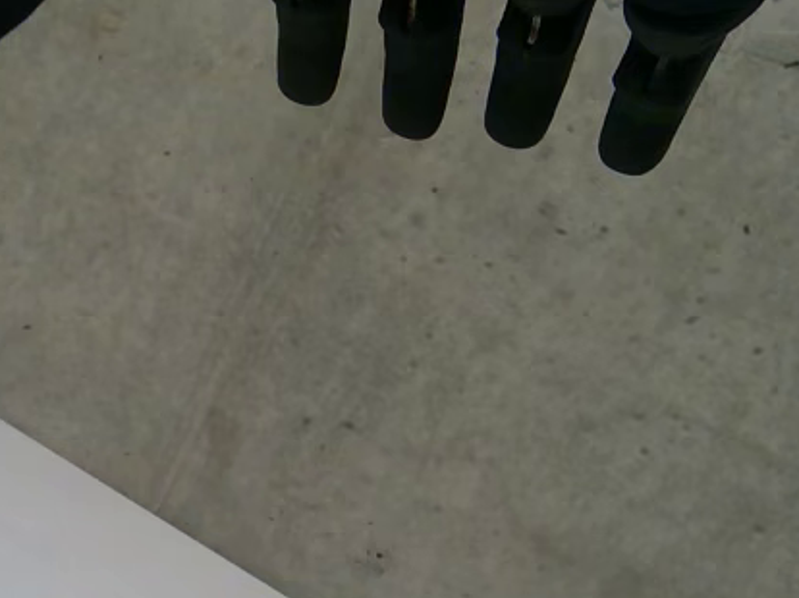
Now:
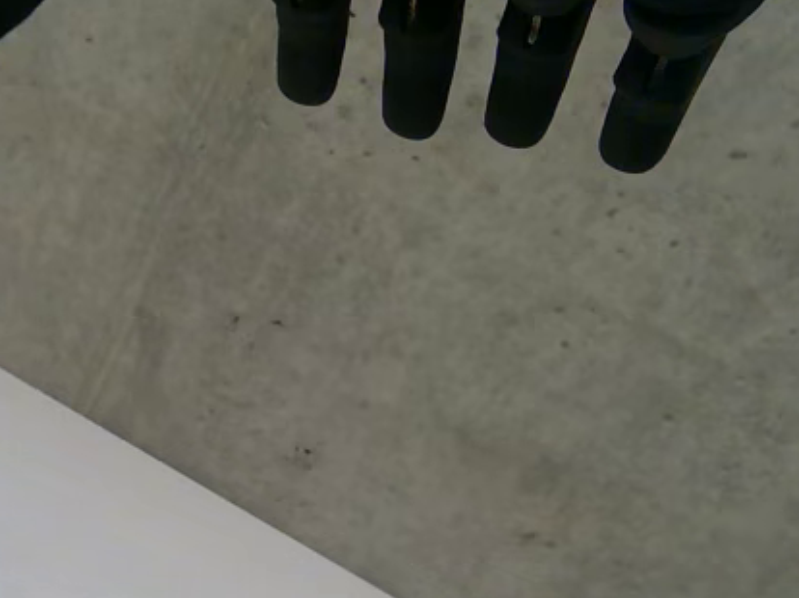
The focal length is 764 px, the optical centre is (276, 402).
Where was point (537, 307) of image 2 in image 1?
[615, 414]
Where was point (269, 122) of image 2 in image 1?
[341, 230]
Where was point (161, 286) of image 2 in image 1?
[233, 388]
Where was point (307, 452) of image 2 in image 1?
[379, 556]
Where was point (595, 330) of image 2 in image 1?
[677, 438]
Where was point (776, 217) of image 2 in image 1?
out of view
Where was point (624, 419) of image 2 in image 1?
[711, 529]
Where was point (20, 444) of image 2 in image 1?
[96, 549]
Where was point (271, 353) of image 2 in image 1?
[342, 456]
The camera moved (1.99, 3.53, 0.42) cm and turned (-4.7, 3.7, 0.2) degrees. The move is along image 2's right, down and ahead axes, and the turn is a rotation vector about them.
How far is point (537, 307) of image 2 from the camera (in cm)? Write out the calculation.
Same point in image 1: (615, 414)
Lens distortion: small
With the camera's turn undone = (615, 414) rotated by (4.7, -3.7, -0.2) degrees = (558, 351)
Disparity in y = 351 - 307 = 44 px
Pixels from centre = 351 - 402 = -51 px
Depth = (focal length * move down - pixels from centre * move ahead) / disparity = (764 * 3.53 - (-51) * 0.42) / 44 = (2696.92 - (-21.42)) / 44 = 2718.34 / 44 = 61.8 cm
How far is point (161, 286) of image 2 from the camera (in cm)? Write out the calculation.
Same point in image 1: (233, 388)
Lens distortion: small
With the camera's turn undone = (233, 388) rotated by (4.7, -3.7, -0.2) degrees = (183, 325)
Disparity in y = 325 - 286 = 39 px
Pixels from centre = 325 - 402 = -77 px
Depth = (focal length * move down - pixels from centre * move ahead) / disparity = (764 * 3.53 - (-77) * 0.42) / 39 = (2696.92 - (-32.34)) / 39 = 2729.26 / 39 = 70.0 cm
